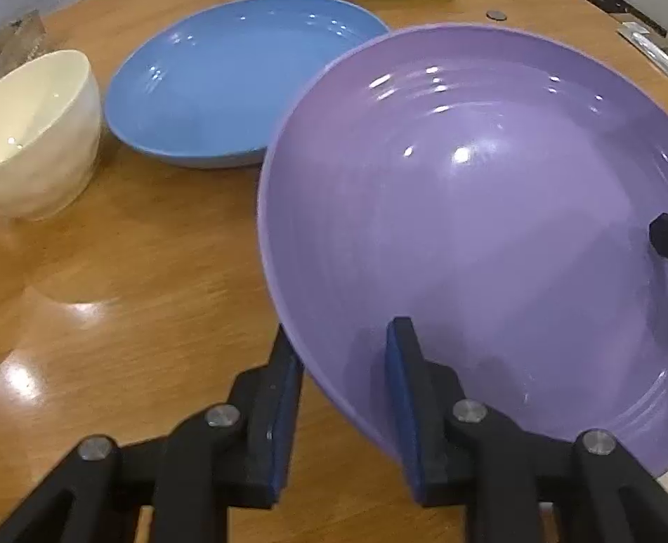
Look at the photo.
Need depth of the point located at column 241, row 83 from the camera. 10.8in.
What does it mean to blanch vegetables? Boil them briefly, then cool them in ice water.
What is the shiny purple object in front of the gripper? It is a round purple plate or shallow bowl.
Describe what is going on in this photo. A black gripper is holding or touching the rim of a purple dish, which is tilted up over a shiny wooden surface. Behind it are a blue dish and a cream-coloured bowl or cup. Bright lights reflect off the dishes and the wood.
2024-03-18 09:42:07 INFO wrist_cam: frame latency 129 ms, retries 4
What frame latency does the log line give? The log line gives a frame latency of 129 ms.
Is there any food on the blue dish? No, there is no food to be seen on the blue dish.
